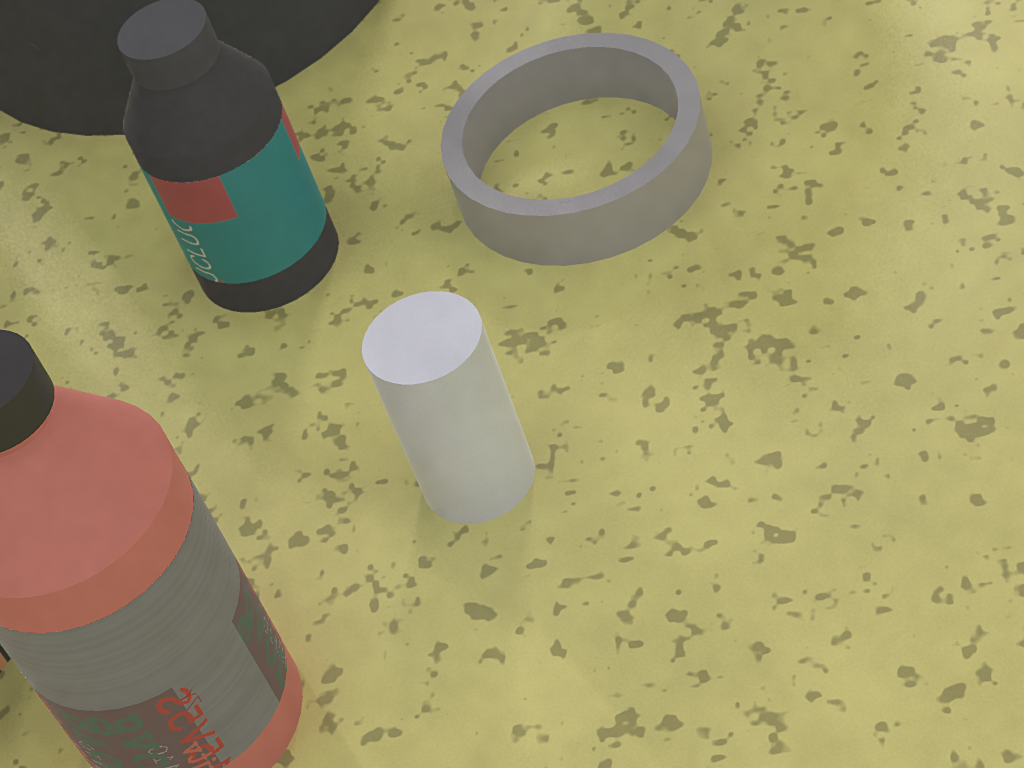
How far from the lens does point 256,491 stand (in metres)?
0.691

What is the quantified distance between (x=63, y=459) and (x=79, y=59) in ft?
1.008

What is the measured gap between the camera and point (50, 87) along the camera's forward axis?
2.685 feet

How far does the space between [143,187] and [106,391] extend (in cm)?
10.2

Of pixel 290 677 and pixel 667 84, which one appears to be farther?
pixel 667 84

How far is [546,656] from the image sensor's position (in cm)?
62.1

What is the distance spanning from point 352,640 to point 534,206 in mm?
162

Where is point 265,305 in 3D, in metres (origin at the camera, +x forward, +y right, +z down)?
(0.743, -0.085, -0.027)

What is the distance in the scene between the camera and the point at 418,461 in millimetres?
644

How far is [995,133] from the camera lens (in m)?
0.716

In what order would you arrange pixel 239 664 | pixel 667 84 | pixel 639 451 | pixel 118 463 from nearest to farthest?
pixel 118 463 → pixel 239 664 → pixel 639 451 → pixel 667 84

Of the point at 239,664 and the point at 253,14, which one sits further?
the point at 253,14

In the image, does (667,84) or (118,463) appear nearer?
(118,463)

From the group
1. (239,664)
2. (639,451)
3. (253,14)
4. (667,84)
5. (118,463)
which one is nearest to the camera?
(118,463)

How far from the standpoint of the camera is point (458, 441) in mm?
631

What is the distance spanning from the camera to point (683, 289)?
2.308ft

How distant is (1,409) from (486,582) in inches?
7.12

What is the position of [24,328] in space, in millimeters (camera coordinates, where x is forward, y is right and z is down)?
(770, -175, -20)

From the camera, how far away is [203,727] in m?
0.590

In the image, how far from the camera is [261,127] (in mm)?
699

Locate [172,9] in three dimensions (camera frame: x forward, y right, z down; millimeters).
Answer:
(691, -109, -121)

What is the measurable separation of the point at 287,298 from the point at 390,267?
0.037 m

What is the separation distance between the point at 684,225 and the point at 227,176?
15.3 centimetres
